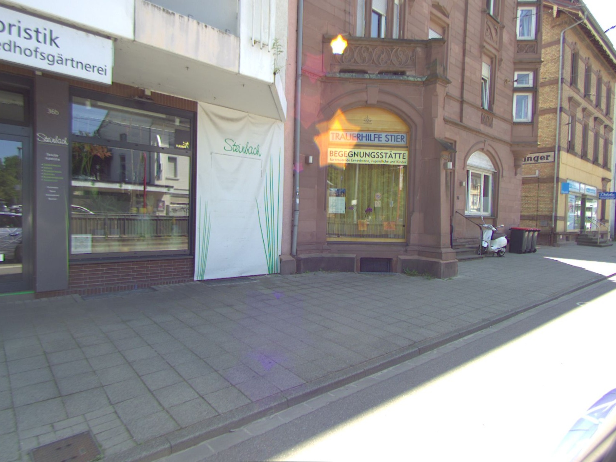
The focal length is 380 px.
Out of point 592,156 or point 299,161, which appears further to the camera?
point 592,156

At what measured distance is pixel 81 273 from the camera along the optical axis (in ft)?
19.0

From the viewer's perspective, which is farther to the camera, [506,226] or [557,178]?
[557,178]

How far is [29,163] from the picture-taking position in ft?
17.3

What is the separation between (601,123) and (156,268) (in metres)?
32.1

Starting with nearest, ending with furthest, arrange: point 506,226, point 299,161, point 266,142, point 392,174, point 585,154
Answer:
point 266,142 → point 299,161 → point 392,174 → point 506,226 → point 585,154

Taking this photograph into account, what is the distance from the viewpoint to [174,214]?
7.43 metres

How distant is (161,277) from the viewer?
6679 millimetres

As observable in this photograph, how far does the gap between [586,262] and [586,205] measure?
18.8 meters

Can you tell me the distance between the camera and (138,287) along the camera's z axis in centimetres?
635

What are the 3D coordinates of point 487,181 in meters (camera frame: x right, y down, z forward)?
(7.59, -2.01, 16.66)

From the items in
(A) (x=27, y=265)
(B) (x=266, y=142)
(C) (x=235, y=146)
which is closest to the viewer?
(A) (x=27, y=265)

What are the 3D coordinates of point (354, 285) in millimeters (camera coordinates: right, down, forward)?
(921, 1031, 7662)

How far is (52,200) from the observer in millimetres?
5357

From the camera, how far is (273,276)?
8.04 metres

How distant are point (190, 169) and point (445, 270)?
6066mm

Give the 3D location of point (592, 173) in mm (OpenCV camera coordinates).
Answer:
(18948, -3695, 26625)

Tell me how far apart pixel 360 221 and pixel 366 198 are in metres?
0.65

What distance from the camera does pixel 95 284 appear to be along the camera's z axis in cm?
592

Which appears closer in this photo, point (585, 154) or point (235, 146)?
point (235, 146)

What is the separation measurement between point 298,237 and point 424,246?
3.12 m

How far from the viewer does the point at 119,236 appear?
21.4 ft

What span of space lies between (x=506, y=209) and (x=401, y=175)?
8.93m
